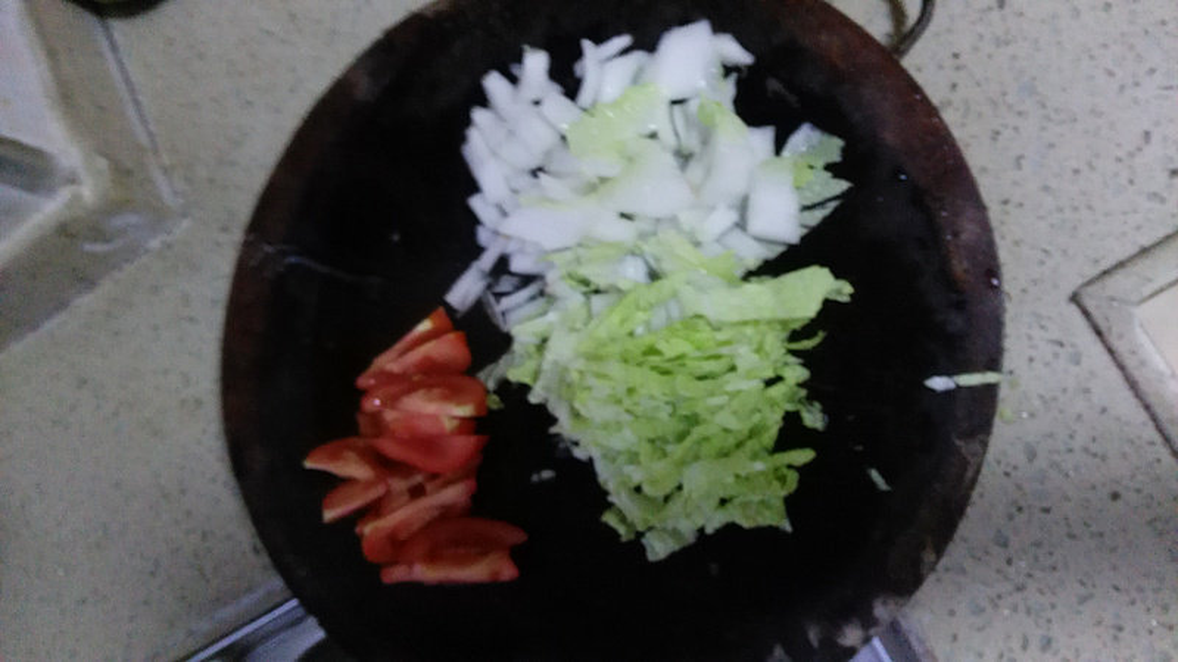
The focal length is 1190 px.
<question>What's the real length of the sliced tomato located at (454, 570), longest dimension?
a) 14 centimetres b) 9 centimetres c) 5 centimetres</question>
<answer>c)</answer>
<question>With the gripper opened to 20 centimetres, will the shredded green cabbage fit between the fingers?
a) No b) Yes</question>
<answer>b)</answer>
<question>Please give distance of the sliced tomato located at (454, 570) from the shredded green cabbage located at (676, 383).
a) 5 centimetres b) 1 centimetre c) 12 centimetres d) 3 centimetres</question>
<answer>c)</answer>
